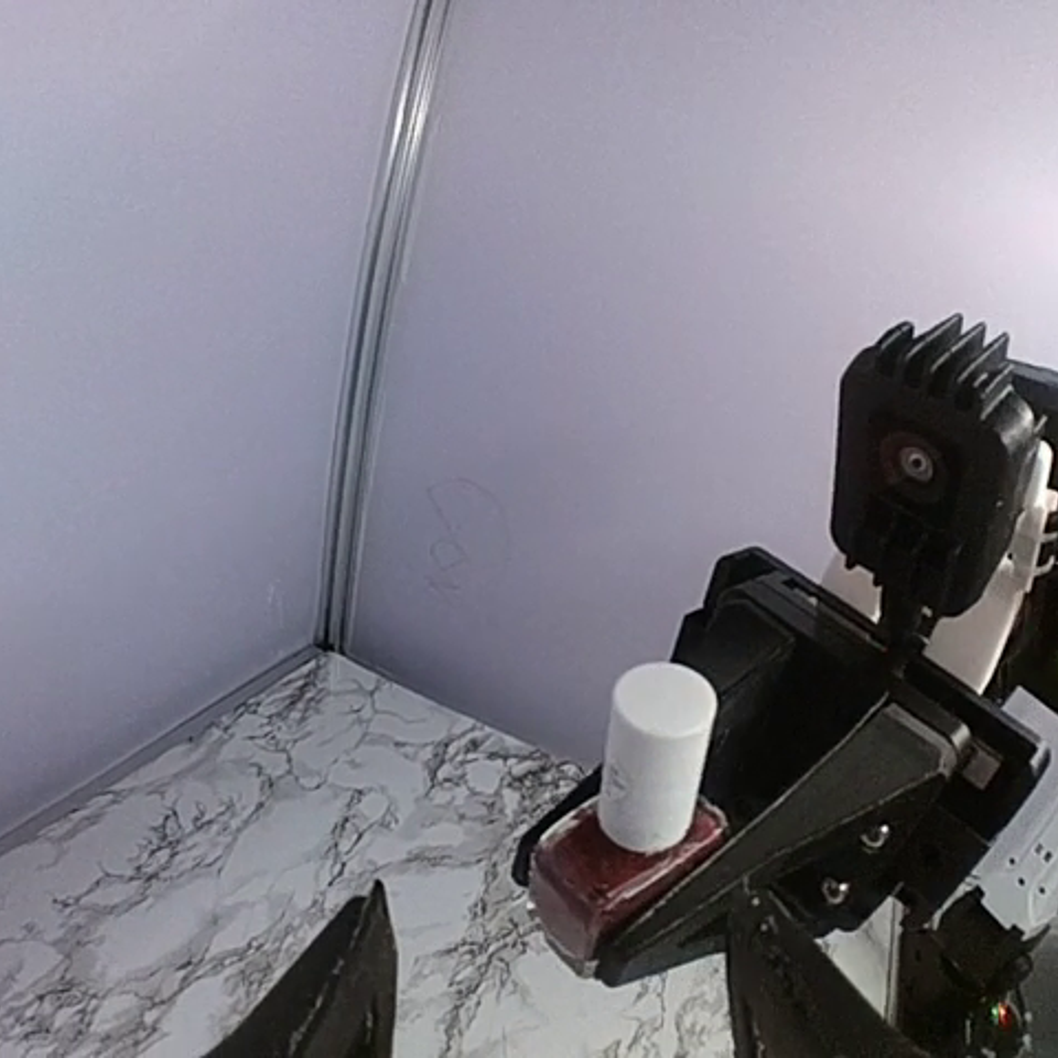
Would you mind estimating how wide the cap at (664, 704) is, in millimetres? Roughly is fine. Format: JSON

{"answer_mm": 15}

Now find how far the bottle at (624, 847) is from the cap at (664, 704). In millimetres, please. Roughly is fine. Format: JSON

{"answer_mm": 31}

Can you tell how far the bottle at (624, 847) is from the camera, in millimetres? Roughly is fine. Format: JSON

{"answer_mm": 119}

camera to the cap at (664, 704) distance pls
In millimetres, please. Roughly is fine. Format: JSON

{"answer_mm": 107}

